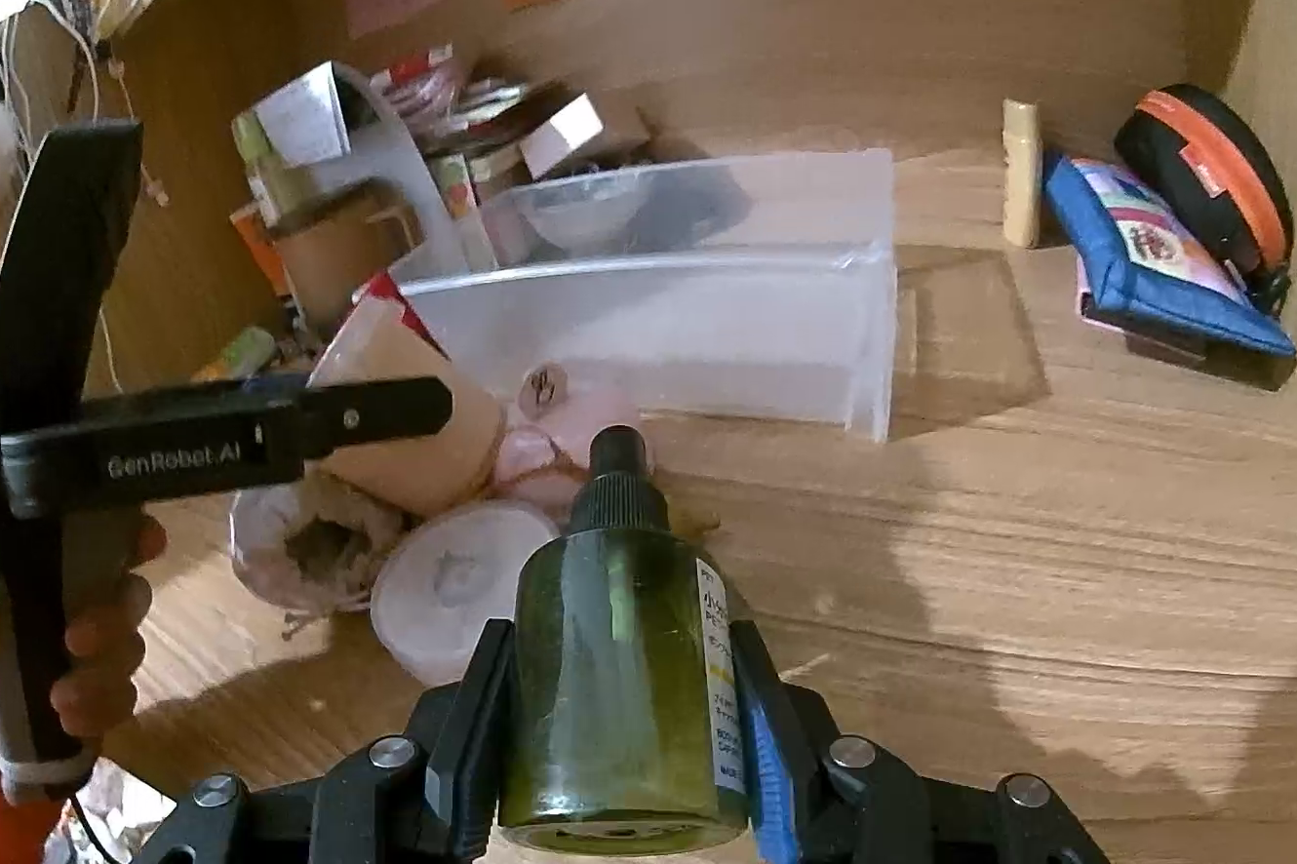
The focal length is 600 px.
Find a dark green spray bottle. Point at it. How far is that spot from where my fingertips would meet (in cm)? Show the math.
Where the fingertips would meet: pixel (621, 656), depth ≈ 12.9 cm
Dark green spray bottle: pixel (616, 623), depth ≈ 9.3 cm
Ahead = object depth − fingertip depth = 9.3 − 12.9 = -3.6 cm
Right of the fingertips ≈ -0.1 cm
Down from the fingertips ≈ -1.6 cm
Distance = √(ahead² + right² + down²) = √((-3.6)² + (-0.1)² + (-1.6)²) = 3.9 cm
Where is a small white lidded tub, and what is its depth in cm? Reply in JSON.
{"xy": [460, 584], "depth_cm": 17.6}
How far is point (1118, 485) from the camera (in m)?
0.169
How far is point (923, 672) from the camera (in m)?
0.147
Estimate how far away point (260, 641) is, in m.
0.217
